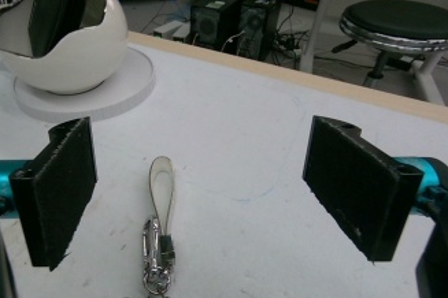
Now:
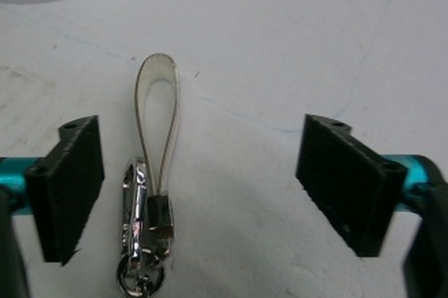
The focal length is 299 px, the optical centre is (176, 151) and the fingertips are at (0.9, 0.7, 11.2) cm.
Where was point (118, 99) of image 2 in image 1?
[136, 183]
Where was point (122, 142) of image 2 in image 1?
[140, 209]
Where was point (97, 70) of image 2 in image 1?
[122, 166]
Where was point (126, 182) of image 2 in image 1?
[145, 230]
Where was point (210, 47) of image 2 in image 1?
[192, 150]
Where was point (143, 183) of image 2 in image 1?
[156, 230]
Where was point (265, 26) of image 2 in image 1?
[226, 137]
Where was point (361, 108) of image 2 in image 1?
[283, 185]
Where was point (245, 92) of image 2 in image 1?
[215, 177]
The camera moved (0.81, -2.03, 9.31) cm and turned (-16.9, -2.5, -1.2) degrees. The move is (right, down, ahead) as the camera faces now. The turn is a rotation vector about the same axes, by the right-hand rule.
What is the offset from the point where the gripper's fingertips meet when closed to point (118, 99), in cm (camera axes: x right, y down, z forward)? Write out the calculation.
Same point in image 1: (136, 183)
Lens distortion: small
Corrected for the turn = (136, 183) rotated by (16.9, 2.5, 1.2) degrees = (149, 93)
Shift in x = 149 - 118 = 31 px
Pixels from centre = 149 - 176 = -27 px
Depth = (focal length * move right - pixels from centre * move ahead) / shift = (299 * 0.81 - (-27) * 9.31) / 31 = (242.19 - (-251.37)) / 31 = 493.56 / 31 = 15.9 cm
Right of the camera = (x - centre x) * depth / focal length = (118 - 176) * 15.9 / 299 = -3.1 cm
Down from the camera = (y - centre y) * depth / focal length = (99 - 151) * 15.9 / 299 = -2.8 cm
Offset = (right, down, depth) - fingertips = (-3.1, -2.8, 15.9) - (0.9, 0.7, 11.2) = (-4.0, -3.5, 4.7) cm
If I closed now, would that point be between the fingertips? no
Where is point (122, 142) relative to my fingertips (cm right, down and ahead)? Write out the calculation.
Same point in image 1: (140, 209)
Lens distortion: small
Corrected for the turn = (140, 209) rotated by (16.9, 2.5, 1.2) degrees = (153, 119)
Shift in x = 153 - 122 = 31 px
Pixels from centre = 153 - 176 = -23 px
Depth = (focal length * move right - pixels from centre * move ahead) / shift = (299 * 0.81 - (-23) * 9.31) / 31 = (242.19 - (-214.13)) / 31 = 456.32 / 31 = 14.7 cm
Right of the camera = (x - centre x) * depth / focal length = (122 - 176) * 14.7 / 299 = -2.7 cm
Down from the camera = (y - centre y) * depth / focal length = (142 - 151) * 14.7 / 299 = -0.4 cm
Offset = (right, down, depth) - fingertips = (-2.7, -0.4, 14.7) - (0.9, 0.7, 11.2) = (-3.6, -1.1, 3.5) cm
If I closed now, would that point be between the fingertips? no
